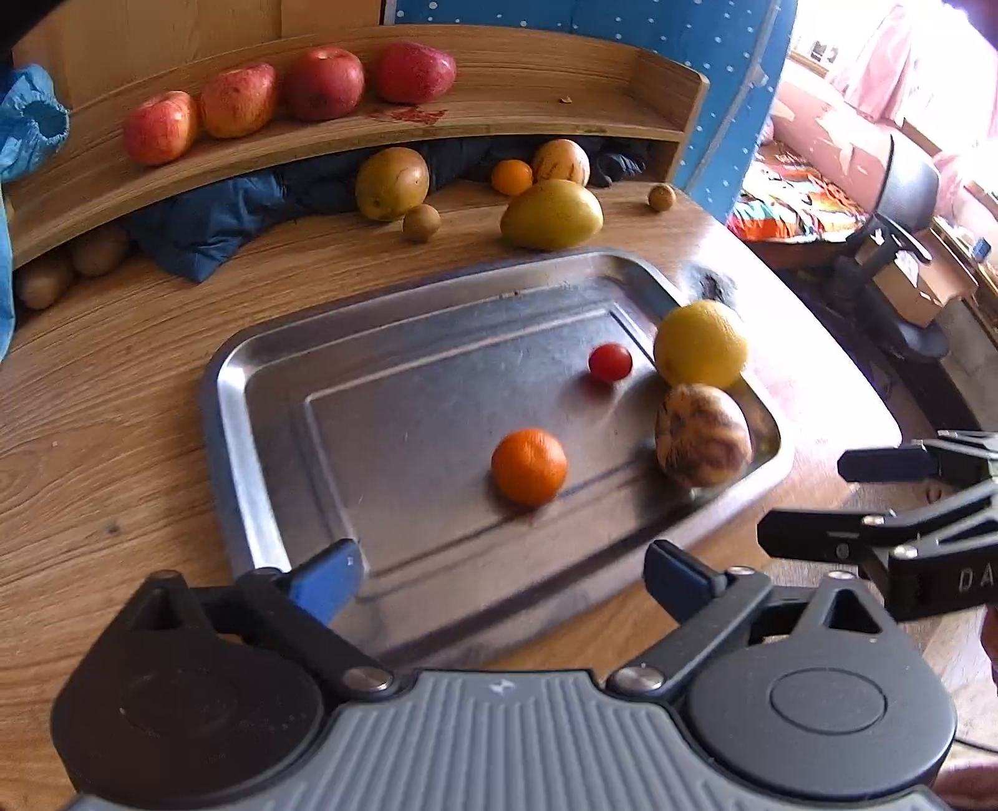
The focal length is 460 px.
Which object is physically narrower, the cherry tomato at column 610, row 362 or the small mandarin?
Options: the small mandarin | the cherry tomato
the cherry tomato

Can you tell me if the small mandarin is right or left of the purple-striped melon in this shot?
Options: left | right
left

From the viewpoint of the camera, is the brownish-yellow round fruit at column 392, row 184 to the right or left of the yellow citrus fruit at column 702, row 344?
Options: right | left
left

Along the camera's axes, how far is it from the steel tray at column 406, row 400 to the yellow citrus fruit at column 702, row 344 in each of left/right, up/down and forward/back?
Options: left by 15.6 cm, down by 3.1 cm, back by 0.3 cm | right by 15.6 cm, down by 3.1 cm, back by 0.3 cm | left by 15.6 cm, up by 3.1 cm, back by 0.3 cm | right by 15.6 cm, up by 3.1 cm, back by 0.3 cm
right by 15.6 cm, up by 3.1 cm, back by 0.3 cm

Tell me whether the small mandarin has to head closer to the camera or farther from the camera to reach the brownish-yellow round fruit at column 392, row 184.
Options: farther | closer
farther

Ignoring left and right, is the steel tray at column 406, row 400 up or down from the brownish-yellow round fruit at column 392, row 184 in the picture?
Options: down | up
down

in this photo, which way does the brownish-yellow round fruit at column 392, row 184 have to slide to end up at the cherry tomato at column 610, row 362: right or left?
Options: right | left
right

If the gripper picked up the purple-striped melon, would it bring it closer to the camera or farther from the camera to place it at the brownish-yellow round fruit at column 392, row 184?
Options: farther | closer
farther

